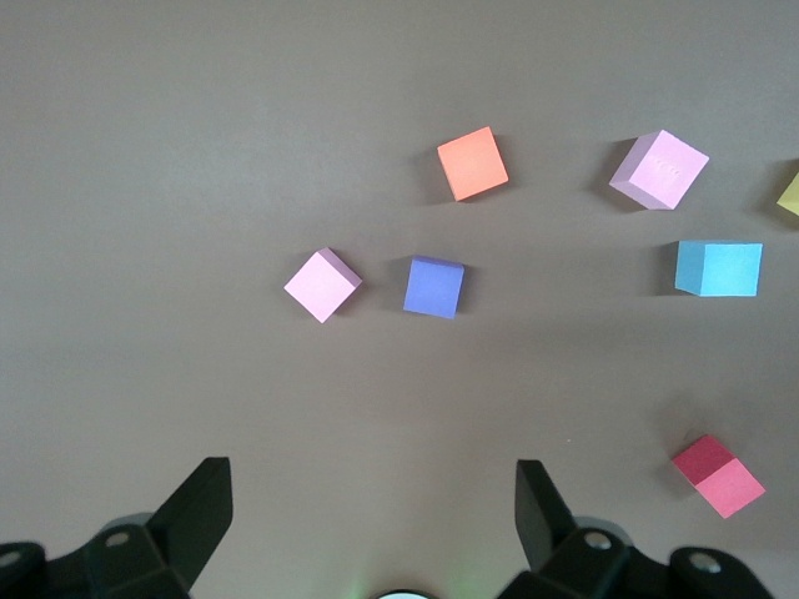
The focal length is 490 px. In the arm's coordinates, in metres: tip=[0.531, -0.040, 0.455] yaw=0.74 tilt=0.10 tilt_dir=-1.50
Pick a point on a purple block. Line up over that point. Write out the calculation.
Purple block: at (433, 287)
Where the gripper would land: (415, 301)
Gap right in the image ≈ 0.022 m
Gap up in the image ≈ 0.017 m
Image right, in the arm's axes = (cos(yaw), sin(yaw)) = (cos(0.74), sin(0.74)) = (0.738, 0.674)
Image up, in the arm's axes = (-sin(yaw), cos(yaw)) = (-0.674, 0.738)
Move = gap right × image right + gap up × image up = 0.022 × (0.738, 0.674) + 0.017 × (-0.674, 0.738) = (0.005, 0.027) m
Goal = tip + move = (0.531, -0.040) + (0.005, 0.027) = (0.536, -0.013) m
Length of the move = √(0.005² + 0.027²) = 0.027 m
Lined up before the move (within 0.02 m)? 0.027 ≥ 0.02, so no
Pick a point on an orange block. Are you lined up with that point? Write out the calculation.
Orange block: at (473, 164)
Where the gripper would land: (415, 301)
Gap right in the image ≈ 0.067 m
Gap up in the image ≈ 0.152 m
Image right, in the arm's axes = (cos(yaw), sin(yaw)) = (cos(0.74), sin(0.74)) = (0.738, 0.674)
Image up, in the arm's axes = (-sin(yaw), cos(yaw)) = (-0.674, 0.738)
Move = gap right × image right + gap up × image up = 0.067 × (0.738, 0.674) + 0.152 × (-0.674, 0.738) = (-0.053, 0.157) m
Goal = tip + move = (0.531, -0.040) + (-0.053, 0.157) = (0.478, 0.117) m
Length of the move = √((-0.053)² + 0.157²) = 0.166 m
Lined up (within 0.02 m)? 0.166 ≥ 0.02, so no
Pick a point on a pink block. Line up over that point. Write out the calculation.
Pink block: at (323, 285)
Where the gripper would land: (415, 301)
Gap right in the image ≈ -0.105 m
Gap up in the image ≈ 0.021 m
Image right, in the arm's axes = (cos(yaw), sin(yaw)) = (cos(0.74), sin(0.74)) = (0.738, 0.674)
Image up, in the arm's axes = (-sin(yaw), cos(yaw)) = (-0.674, 0.738)
Move = gap right × image right + gap up × image up = -0.105 × (0.738, 0.674) + 0.021 × (-0.674, 0.738) = (-0.092, -0.055) m
Goal = tip + move = (0.531, -0.040) + (-0.092, -0.055) = (0.439, -0.095) m
Length of the move = √((-0.092)² + (-0.055)²) = 0.107 m
Lined up before the move (within 0.02 m)? 0.107 ≥ 0.02, so no
